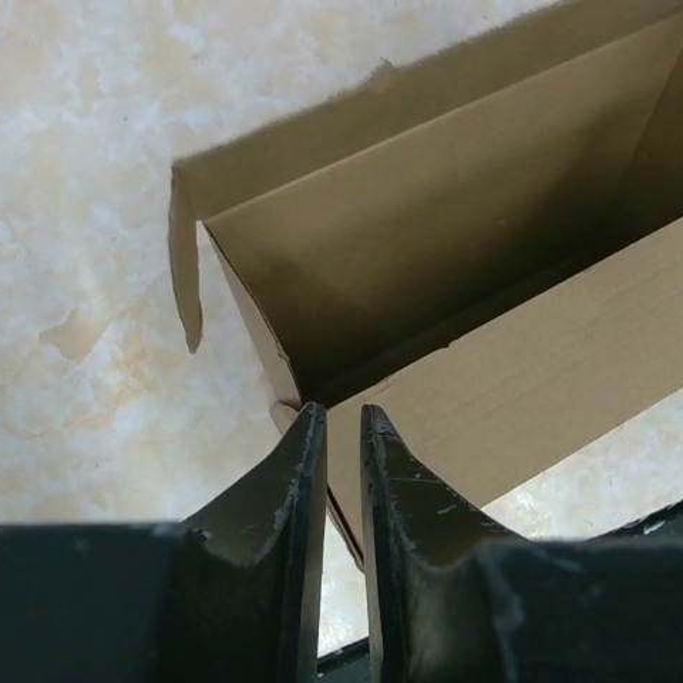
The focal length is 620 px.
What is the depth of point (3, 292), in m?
0.380
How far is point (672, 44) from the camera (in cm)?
27.5
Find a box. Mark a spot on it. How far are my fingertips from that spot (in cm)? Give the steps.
Where the fingertips would meet: pixel (343, 421), depth ≈ 14.9 cm
Box: pixel (507, 256), depth ≈ 38.1 cm
Forward = object depth - fingertip depth = 38.1 - 14.9 = 23.2 cm
Right of the fingertips ≈ 10.2 cm
Down from the fingertips ≈ -7.2 cm
Straight-line distance = sqrt(forward^2 + right^2 + down^2) = sqrt(23.2^2 + 10.2^2 + (-7.2)^2) = 26.3 cm
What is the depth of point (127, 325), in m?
0.388
